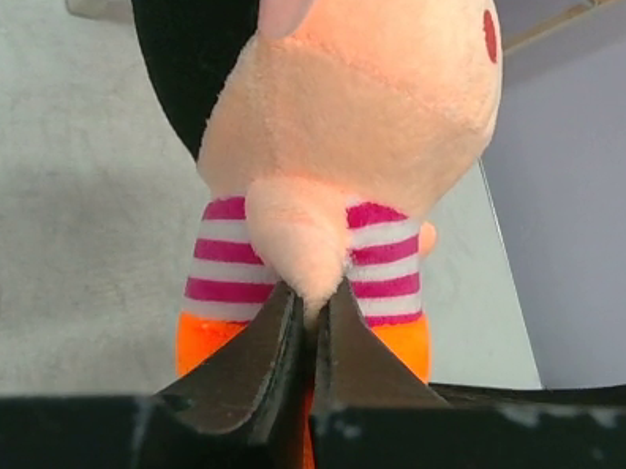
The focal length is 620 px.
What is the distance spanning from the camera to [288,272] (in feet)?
0.442

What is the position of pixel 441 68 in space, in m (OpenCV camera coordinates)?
(0.029, -0.037, 0.137)

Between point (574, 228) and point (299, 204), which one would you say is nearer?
point (299, 204)

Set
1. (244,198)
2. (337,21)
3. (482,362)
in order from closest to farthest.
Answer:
(337,21)
(244,198)
(482,362)

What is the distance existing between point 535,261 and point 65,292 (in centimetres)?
59.8

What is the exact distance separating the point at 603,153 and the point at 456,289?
0.260 metres

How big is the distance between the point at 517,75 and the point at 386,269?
701 mm

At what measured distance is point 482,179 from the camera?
73.8 centimetres

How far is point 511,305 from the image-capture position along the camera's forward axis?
0.704 meters

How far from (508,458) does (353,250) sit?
0.381ft

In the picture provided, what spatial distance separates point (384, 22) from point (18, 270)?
272mm

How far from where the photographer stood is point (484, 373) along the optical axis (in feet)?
2.061

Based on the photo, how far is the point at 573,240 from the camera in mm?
742

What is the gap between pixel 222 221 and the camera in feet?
0.490

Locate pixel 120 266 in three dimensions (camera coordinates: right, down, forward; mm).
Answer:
(-114, 19, 376)

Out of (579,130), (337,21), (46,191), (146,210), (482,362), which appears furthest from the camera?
(579,130)

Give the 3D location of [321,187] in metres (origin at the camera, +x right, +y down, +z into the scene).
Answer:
(0.002, -0.011, 0.144)

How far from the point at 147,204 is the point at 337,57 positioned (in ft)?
0.955

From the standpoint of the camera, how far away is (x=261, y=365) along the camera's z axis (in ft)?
0.293

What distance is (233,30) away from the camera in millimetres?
135

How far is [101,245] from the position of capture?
37.0cm

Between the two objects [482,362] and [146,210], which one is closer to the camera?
[146,210]
